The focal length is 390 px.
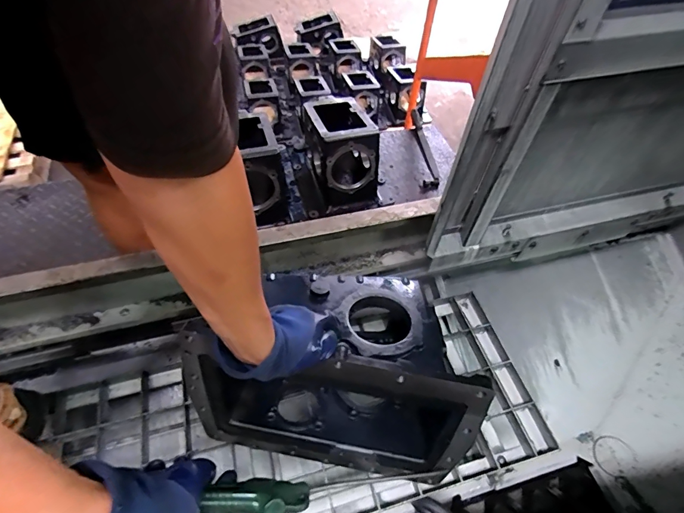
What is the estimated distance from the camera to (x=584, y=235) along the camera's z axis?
866 millimetres

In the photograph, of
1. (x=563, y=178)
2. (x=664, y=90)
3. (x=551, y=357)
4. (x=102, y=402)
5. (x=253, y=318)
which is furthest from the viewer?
(x=551, y=357)

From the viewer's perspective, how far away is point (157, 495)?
0.991 ft

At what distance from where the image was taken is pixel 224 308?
0.34 meters

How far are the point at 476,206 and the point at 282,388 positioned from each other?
1.565 ft

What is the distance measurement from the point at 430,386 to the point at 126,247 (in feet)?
2.10

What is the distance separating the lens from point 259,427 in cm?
59.9

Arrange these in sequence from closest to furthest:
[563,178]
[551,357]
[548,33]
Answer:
[548,33] → [563,178] → [551,357]

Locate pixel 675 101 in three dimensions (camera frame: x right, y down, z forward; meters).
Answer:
(0.543, -0.253, 0.636)

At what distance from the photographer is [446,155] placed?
4.423ft

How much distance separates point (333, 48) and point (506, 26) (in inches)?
83.54

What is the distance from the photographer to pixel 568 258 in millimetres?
1068

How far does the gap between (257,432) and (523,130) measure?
612mm

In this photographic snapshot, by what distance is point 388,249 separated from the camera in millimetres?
872

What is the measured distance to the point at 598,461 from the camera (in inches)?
35.77

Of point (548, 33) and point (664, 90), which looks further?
point (664, 90)

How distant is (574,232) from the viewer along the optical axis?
85.8 cm

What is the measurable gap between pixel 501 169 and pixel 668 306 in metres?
0.76

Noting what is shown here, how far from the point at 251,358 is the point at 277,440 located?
27.8 cm

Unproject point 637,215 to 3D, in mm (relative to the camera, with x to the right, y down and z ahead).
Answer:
(667, -92, 882)

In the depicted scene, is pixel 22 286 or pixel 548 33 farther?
pixel 22 286

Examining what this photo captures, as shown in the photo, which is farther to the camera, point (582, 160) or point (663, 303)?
point (663, 303)

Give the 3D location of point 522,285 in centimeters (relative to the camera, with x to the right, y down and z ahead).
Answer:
(47.9, 7.7, 103.5)
